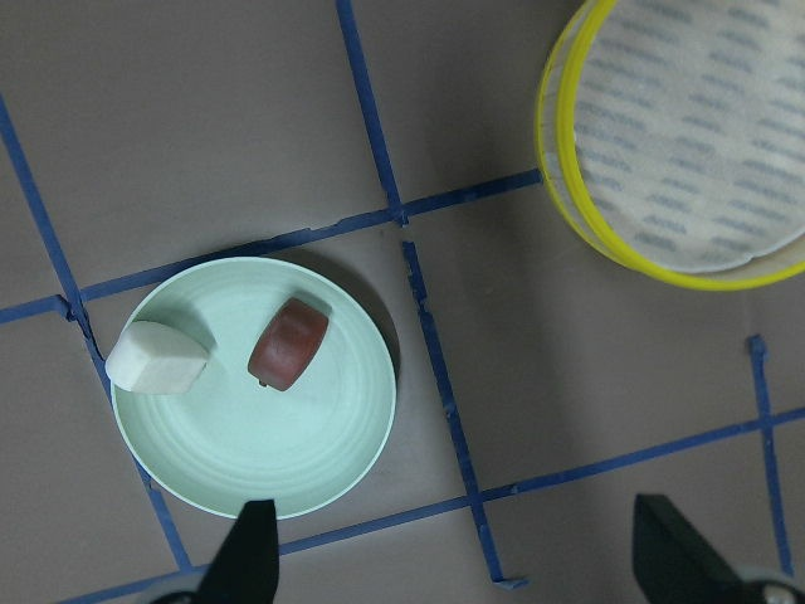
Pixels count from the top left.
What is the lateral distance, with direction, from the gripper tips to the pale green plate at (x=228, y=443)? A rough figure will do. Use a full sentence.

The off-center distance of the pale green plate from the gripper centerline is 15 cm left.

Can you tell how far the pale green plate is from the camera? A rough figure will do. Use a full sentence.

Looking through the camera, the pale green plate is about 44 cm away.

